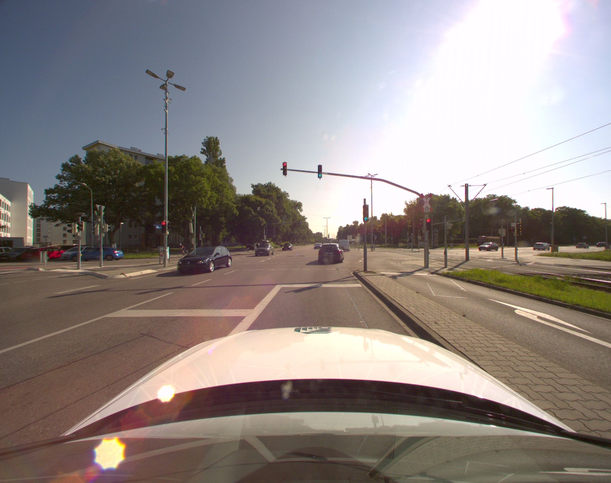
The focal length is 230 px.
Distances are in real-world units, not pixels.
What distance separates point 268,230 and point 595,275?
4805 centimetres

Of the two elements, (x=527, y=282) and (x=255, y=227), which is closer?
(x=527, y=282)

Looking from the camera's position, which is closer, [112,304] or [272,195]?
[112,304]

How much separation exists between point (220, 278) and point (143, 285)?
9.03 feet

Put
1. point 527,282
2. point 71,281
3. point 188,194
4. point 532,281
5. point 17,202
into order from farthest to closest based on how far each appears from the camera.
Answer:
point 17,202, point 188,194, point 71,281, point 532,281, point 527,282

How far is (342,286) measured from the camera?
7.73 metres

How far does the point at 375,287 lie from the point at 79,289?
10222 millimetres

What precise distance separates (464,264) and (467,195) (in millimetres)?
8063

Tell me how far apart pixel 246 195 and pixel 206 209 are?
9527 mm

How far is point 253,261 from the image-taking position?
1975 cm

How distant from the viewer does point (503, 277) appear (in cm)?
896

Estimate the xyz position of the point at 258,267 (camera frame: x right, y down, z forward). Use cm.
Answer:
(-323, 169, 1451)

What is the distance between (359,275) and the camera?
9.70 meters

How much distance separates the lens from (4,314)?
17.3 ft

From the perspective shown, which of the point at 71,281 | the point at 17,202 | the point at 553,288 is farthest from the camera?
the point at 17,202

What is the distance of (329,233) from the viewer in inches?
2005

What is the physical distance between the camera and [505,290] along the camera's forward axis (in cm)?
756

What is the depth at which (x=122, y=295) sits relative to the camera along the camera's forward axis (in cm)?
705

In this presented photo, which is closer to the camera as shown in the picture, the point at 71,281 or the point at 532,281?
the point at 532,281

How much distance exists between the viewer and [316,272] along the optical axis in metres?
11.2

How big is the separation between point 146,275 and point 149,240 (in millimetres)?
52739

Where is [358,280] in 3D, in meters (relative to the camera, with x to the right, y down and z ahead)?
(1.95, 1.58, 9.13)

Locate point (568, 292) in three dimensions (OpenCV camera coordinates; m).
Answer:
(7.58, 1.52, 6.69)
